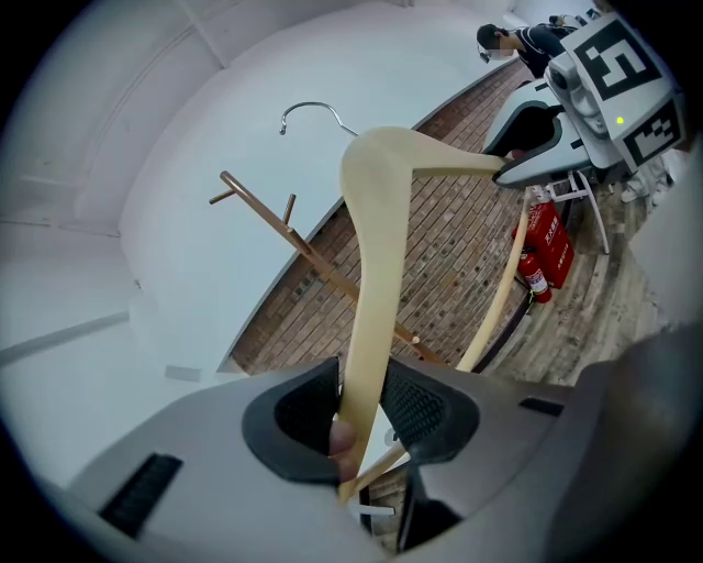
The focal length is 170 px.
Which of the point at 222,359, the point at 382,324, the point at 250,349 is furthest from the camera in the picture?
the point at 250,349

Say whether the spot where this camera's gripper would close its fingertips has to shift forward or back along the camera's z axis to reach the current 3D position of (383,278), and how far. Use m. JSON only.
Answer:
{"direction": "back", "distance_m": 0.020}

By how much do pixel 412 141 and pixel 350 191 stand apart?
0.081 m

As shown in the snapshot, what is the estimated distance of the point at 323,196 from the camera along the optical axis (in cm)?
68.3

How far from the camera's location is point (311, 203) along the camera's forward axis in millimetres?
686

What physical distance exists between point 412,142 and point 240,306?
91.1 centimetres

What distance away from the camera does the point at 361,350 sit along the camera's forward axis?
84mm

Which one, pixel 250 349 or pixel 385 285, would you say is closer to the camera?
pixel 385 285

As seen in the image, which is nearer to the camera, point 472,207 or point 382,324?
point 382,324

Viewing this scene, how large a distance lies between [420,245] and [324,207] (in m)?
0.520

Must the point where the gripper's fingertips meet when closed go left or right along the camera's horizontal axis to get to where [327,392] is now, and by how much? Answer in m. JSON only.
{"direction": "left", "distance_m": 0.021}

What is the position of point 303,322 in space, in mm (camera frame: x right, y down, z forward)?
(-275, 242, 883)

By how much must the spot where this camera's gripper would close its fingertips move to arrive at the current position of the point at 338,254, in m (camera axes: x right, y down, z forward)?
(-0.083, -0.180, 0.733)

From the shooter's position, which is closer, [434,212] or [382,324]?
[382,324]

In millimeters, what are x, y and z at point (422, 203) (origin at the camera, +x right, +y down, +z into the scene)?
(371, -405, 810)

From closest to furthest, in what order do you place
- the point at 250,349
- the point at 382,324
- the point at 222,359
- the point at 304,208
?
the point at 382,324, the point at 304,208, the point at 222,359, the point at 250,349

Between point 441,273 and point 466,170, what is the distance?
0.817 m

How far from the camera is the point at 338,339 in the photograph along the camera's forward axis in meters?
0.892

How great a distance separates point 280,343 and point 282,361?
122 mm

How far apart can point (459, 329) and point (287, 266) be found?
1041 mm

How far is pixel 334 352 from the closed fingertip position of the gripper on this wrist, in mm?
879

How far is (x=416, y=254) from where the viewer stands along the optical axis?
0.839 meters

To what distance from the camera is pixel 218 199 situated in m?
0.401

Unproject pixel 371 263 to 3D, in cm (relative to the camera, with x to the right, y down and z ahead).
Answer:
(1.0, -0.9, 9.1)

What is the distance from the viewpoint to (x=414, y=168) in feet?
0.357

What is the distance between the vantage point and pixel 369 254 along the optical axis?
0.301 feet

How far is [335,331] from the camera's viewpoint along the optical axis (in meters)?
0.887
